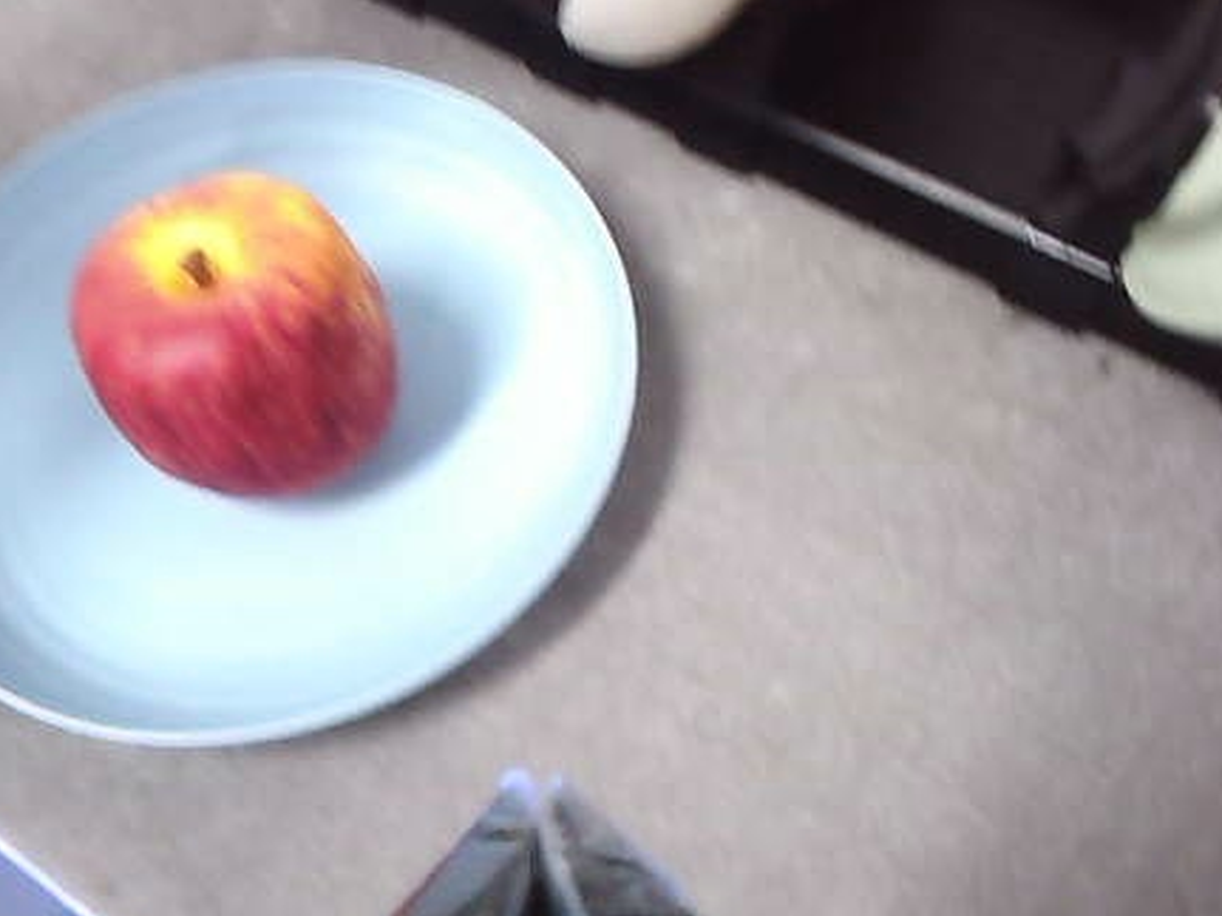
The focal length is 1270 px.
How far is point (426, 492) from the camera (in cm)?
32.9
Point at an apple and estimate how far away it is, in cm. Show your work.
Location: (228, 321)
Endpoints: (165, 194), (311, 486)
Apparent span = √((311 − 165)² + (486 − 194)²) = 326 px
Actual span ≈ 7.2 cm
Distance from the camera = focal length × actual span ÷ apparent span = 1270 × 7.2 ÷ 326 = 28.0 cm
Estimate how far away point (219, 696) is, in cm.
30.5
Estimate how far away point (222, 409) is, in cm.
27.6
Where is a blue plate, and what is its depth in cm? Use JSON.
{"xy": [129, 605], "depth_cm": 32.0}
